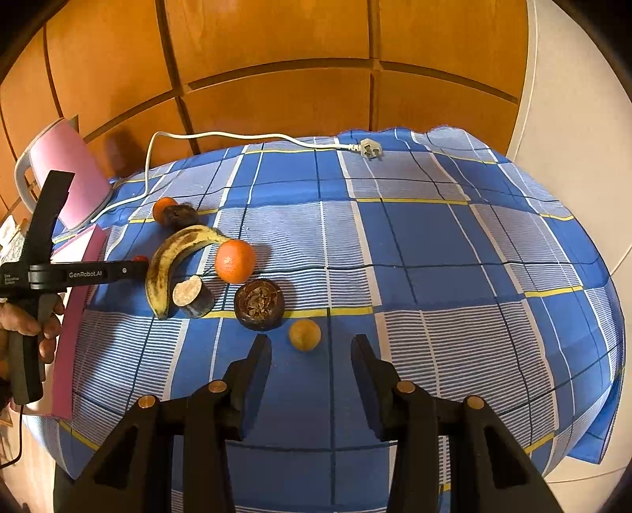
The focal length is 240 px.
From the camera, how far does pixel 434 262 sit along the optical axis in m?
0.226

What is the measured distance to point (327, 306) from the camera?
204mm

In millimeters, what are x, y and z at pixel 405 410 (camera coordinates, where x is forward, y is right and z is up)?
(67, 31, -45)

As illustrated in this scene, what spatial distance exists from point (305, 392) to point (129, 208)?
0.416 meters

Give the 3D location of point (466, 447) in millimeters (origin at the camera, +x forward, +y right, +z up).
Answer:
(48, 47, -52)

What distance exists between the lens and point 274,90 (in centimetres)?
36.2

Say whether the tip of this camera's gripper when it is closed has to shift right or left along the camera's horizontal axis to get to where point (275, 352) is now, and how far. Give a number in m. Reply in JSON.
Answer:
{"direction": "left", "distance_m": 0.029}

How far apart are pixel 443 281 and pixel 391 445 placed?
156 mm

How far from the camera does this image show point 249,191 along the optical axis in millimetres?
318

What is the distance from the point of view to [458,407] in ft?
0.216

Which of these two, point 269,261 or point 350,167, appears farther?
point 350,167

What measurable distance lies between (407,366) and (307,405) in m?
0.079

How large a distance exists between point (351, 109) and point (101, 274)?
484mm

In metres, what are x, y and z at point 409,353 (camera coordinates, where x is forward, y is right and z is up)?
(0.170, 0.076, -0.060)

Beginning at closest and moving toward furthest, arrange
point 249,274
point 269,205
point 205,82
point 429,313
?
point 429,313, point 249,274, point 269,205, point 205,82

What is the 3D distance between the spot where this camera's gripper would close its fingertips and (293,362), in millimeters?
55

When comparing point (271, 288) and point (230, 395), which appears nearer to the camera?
point (230, 395)

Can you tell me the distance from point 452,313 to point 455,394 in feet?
0.244

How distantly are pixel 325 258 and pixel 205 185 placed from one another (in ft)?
0.813

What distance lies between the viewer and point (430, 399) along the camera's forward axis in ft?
0.219

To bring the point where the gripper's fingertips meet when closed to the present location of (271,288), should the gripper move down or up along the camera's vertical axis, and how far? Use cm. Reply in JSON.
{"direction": "up", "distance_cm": 2.6}

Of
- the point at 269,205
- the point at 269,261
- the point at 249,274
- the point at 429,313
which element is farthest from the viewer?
the point at 269,205

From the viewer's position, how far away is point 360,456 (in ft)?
0.412

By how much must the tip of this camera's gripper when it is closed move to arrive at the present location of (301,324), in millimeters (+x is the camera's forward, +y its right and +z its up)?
(46, -8, 1)

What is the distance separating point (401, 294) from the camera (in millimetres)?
206

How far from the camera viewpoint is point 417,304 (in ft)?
0.650

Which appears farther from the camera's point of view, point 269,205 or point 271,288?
point 269,205
